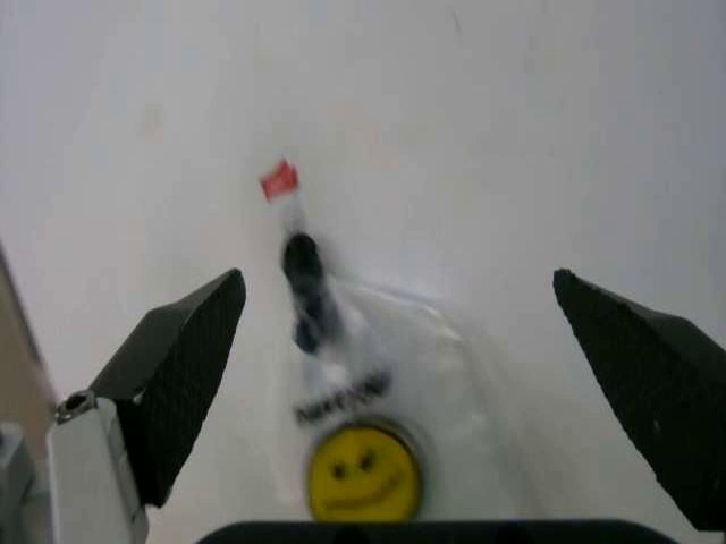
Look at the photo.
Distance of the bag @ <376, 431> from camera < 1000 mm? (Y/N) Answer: Y
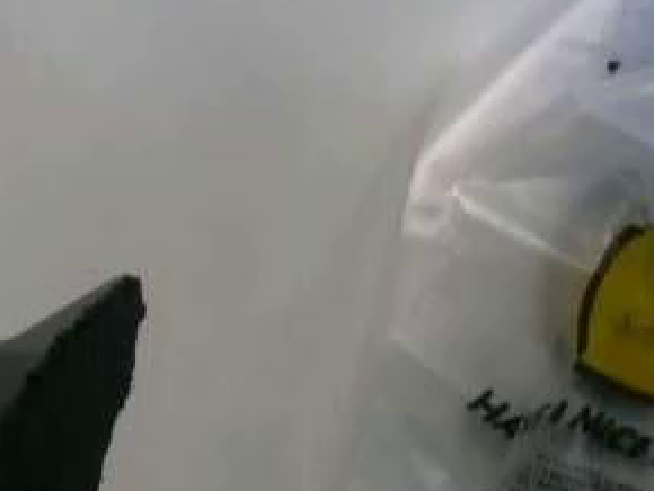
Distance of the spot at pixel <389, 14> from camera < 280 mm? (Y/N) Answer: N
